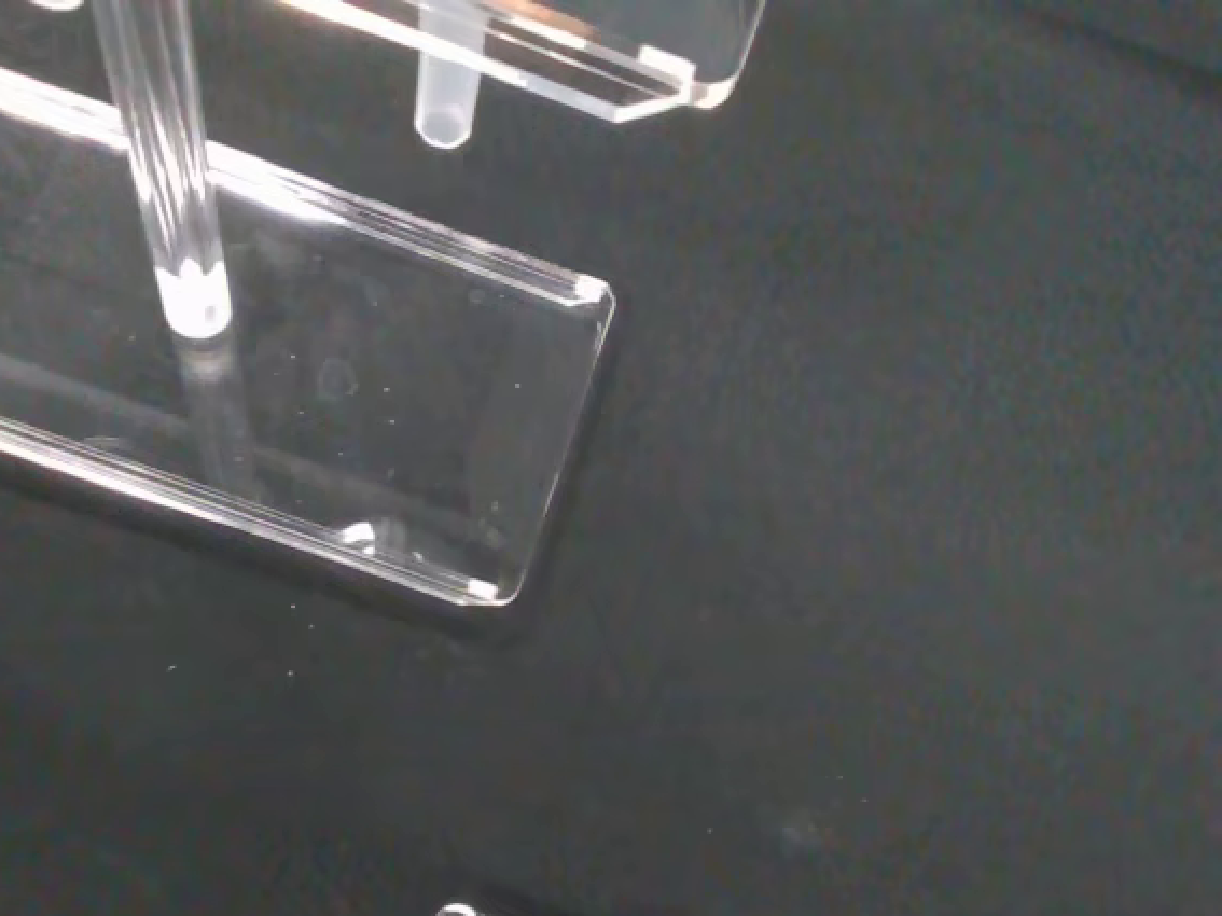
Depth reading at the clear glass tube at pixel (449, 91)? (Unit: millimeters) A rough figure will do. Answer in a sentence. That's 224mm.
